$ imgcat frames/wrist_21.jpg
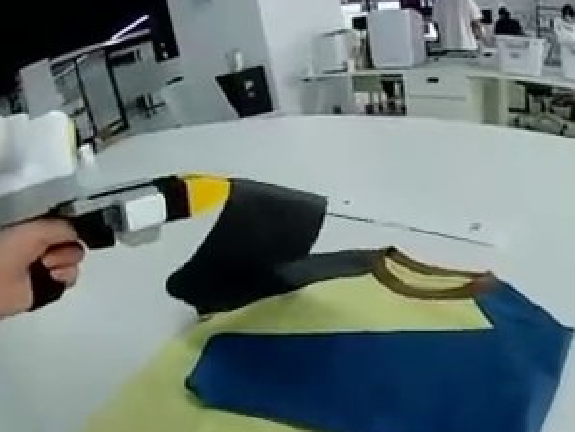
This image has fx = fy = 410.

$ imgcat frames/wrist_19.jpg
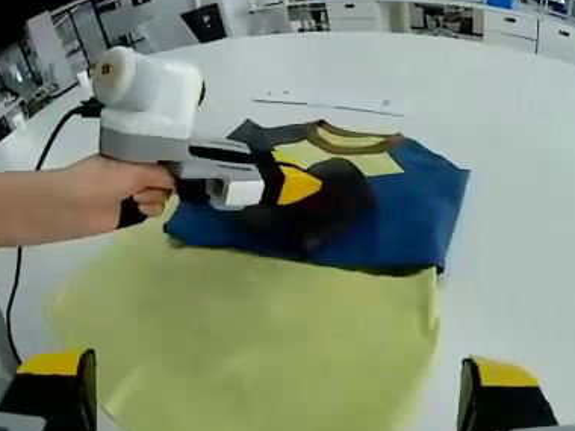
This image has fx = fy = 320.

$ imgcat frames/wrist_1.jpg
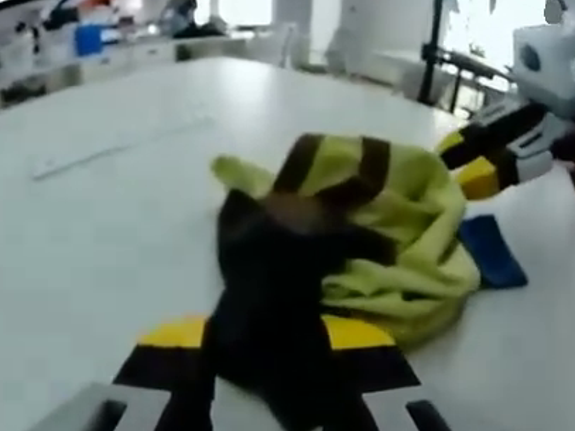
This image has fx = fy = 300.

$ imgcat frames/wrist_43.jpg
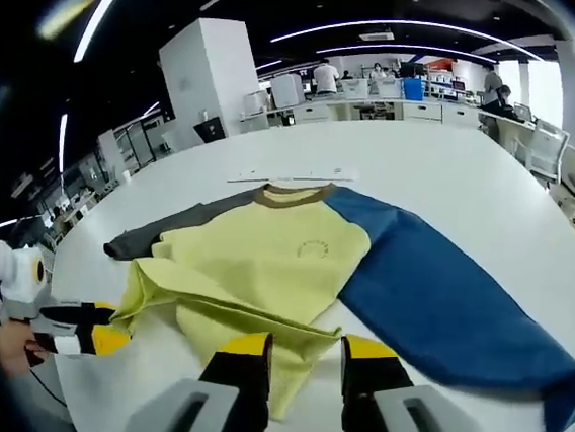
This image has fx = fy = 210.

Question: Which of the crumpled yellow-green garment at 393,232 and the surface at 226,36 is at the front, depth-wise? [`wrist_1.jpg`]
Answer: crumpled yellow-green garment at 393,232

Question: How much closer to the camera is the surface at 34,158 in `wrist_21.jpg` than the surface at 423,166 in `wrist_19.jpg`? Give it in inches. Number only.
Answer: 5.0

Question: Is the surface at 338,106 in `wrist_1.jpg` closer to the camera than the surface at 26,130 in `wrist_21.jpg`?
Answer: No.

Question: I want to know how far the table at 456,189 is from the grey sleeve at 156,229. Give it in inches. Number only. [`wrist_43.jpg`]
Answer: 22.0

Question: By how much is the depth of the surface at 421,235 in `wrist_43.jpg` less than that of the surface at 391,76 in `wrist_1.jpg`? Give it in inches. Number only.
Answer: 153.5

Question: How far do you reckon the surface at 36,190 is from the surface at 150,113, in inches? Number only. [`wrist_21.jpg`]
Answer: 248.2

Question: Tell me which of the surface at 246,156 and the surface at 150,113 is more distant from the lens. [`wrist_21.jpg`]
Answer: surface at 150,113

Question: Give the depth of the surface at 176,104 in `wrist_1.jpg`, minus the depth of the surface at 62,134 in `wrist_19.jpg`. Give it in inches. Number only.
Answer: -11.4

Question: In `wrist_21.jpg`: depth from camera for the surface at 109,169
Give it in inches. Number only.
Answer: 54.8

